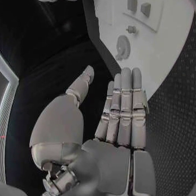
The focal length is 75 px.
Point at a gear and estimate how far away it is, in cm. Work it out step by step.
Pixel: (122, 47)
Edges: (122, 60), (124, 35)
Span in the image = √((124 − 122)² + (60 − 35)²) = 25 px
Real span ≈ 6.5 cm
Distance = focal length × real span ÷ span in the image = 75 × 6.5 ÷ 25 = 19.5 cm
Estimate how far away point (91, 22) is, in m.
0.43
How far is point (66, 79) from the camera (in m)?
0.96
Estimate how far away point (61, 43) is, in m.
1.07
